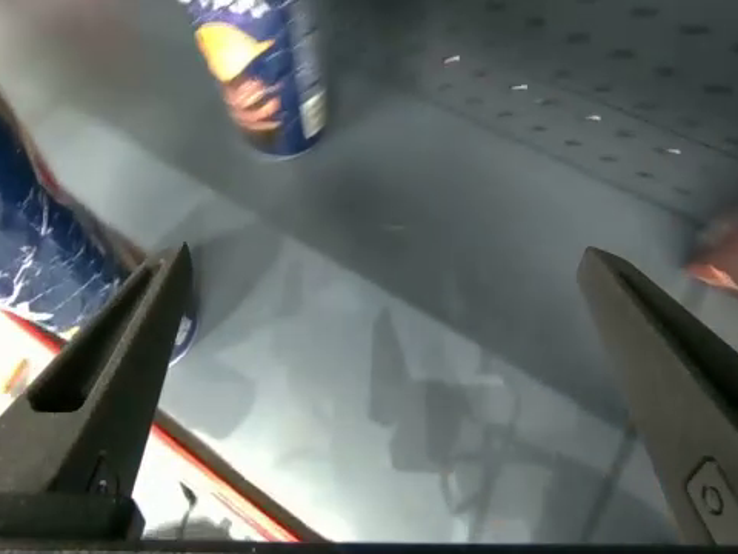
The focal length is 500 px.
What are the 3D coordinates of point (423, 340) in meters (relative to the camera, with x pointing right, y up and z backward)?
(0.035, -0.041, -0.324)

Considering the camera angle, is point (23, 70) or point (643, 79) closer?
point (643, 79)

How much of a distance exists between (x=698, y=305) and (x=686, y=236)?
0.169 ft

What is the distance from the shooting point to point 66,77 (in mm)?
435

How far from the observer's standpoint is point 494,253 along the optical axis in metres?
0.35

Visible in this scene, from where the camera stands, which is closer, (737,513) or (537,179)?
(737,513)

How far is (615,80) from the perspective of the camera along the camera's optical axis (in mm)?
299

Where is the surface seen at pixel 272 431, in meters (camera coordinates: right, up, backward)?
(-0.058, -0.093, -0.300)

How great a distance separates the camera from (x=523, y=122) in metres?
0.36

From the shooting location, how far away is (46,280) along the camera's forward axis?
0.21 m

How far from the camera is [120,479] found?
8.3 cm

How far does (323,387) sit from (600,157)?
244mm

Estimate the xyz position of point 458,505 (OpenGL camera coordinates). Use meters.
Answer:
(0.051, -0.129, -0.284)

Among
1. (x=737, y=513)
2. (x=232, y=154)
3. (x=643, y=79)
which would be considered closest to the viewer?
(x=737, y=513)

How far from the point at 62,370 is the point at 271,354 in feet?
0.79

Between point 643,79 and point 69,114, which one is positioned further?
point 69,114

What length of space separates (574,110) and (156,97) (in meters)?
0.33

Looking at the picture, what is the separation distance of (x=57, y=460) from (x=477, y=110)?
0.37 meters

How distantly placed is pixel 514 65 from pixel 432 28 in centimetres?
6.1

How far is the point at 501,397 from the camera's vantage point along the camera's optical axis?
309mm

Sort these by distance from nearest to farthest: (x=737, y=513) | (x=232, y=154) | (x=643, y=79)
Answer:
(x=737, y=513) < (x=643, y=79) < (x=232, y=154)

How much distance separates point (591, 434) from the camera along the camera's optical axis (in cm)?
29.9

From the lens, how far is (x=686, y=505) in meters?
0.09
